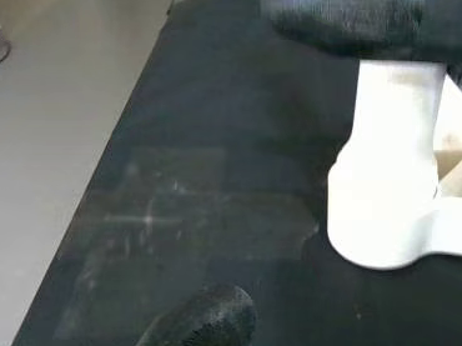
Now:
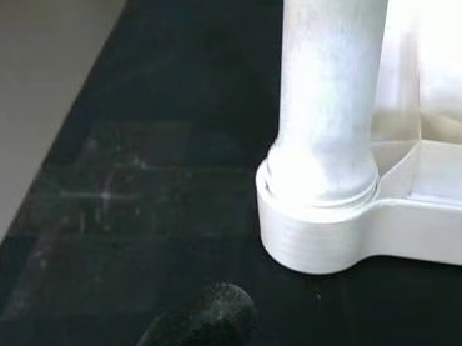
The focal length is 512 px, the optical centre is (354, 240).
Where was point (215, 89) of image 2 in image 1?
[247, 116]
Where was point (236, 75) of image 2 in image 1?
[267, 103]
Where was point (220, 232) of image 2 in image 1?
[259, 254]
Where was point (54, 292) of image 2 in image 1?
[103, 312]
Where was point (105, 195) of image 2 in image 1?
[147, 219]
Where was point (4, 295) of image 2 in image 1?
[56, 315]
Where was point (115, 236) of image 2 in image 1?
[159, 258]
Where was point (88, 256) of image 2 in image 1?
[133, 277]
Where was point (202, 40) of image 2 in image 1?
[233, 69]
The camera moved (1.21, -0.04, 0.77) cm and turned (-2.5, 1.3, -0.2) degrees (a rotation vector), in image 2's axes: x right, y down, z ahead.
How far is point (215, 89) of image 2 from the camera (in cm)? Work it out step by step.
Match in image 1: (247, 116)
Lens distortion: small
Without the rotation = (247, 116) rotated by (2.5, -1.3, 0.2) degrees = (234, 91)
Shift in x = 234 - 215 = 19 px
Pixels from centre = 234 - 354 = -120 px
Depth = (focal length * move right - pixels from centre * move ahead) / shift = (512 * 1.21 - (-120) * 0.77) / 19 = (619.52 - (-92.4)) / 19 = 711.92 / 19 = 37.5 cm
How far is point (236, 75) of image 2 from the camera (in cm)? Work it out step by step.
Match in image 1: (267, 103)
Lens distortion: small
Without the rotation = (267, 103) rotated by (2.5, -1.3, 0.2) degrees = (254, 78)
Shift in x = 254 - 236 = 18 px
Pixels from centre = 254 - 354 = -100 px
Depth = (focal length * move right - pixels from centre * move ahead) / shift = (512 * 1.21 - (-100) * 0.77) / 18 = (619.52 - (-77)) / 18 = 696.52 / 18 = 38.7 cm
